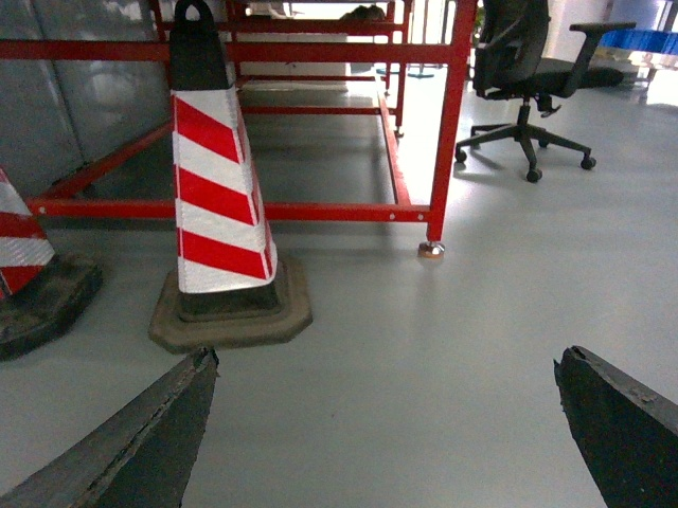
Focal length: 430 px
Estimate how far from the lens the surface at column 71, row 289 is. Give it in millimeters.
around 1020 mm
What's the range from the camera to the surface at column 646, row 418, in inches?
around 2.8 in
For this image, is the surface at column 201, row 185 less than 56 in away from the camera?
yes
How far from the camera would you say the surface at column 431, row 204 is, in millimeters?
around 1204 mm
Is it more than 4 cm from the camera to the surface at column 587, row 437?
yes
